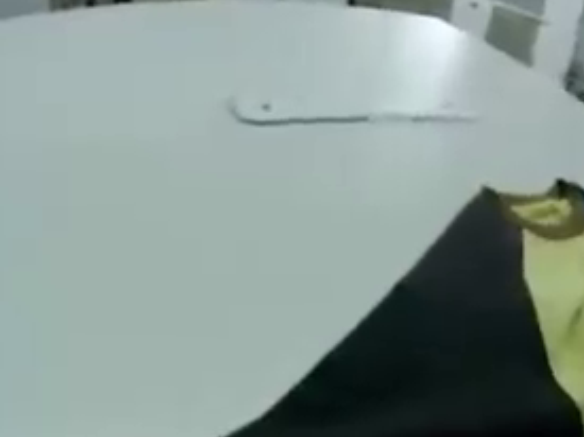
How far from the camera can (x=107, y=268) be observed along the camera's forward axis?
23.3 cm

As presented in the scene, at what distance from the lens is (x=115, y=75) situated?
0.484 meters

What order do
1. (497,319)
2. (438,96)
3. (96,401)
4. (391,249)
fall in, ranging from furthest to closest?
1. (438,96)
2. (391,249)
3. (497,319)
4. (96,401)

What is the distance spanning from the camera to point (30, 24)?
0.732 metres

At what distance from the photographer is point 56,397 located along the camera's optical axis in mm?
164

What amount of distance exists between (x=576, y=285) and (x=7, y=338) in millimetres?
360

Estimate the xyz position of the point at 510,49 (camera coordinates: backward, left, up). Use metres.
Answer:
(-3.478, -2.011, 1.514)

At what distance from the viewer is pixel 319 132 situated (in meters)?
0.403

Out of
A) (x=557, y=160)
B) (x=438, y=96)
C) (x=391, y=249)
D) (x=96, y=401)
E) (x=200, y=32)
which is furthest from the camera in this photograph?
(x=200, y=32)

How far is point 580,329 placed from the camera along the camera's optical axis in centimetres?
23.1

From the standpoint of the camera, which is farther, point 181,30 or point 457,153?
point 181,30

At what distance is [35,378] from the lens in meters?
0.169

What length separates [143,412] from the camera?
168 millimetres

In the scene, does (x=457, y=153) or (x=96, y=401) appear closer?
(x=96, y=401)

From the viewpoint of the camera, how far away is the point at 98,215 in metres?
0.269

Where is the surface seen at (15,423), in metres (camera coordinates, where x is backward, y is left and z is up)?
(-0.149, 0.115, -0.087)

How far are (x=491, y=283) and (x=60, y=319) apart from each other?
25.3 centimetres

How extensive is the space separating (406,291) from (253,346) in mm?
96

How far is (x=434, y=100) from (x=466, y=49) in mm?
420

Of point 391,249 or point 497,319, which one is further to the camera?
point 391,249

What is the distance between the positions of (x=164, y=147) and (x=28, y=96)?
0.700 ft

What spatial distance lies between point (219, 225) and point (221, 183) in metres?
0.050

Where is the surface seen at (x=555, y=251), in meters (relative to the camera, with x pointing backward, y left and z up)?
(-0.303, -0.206, -0.019)
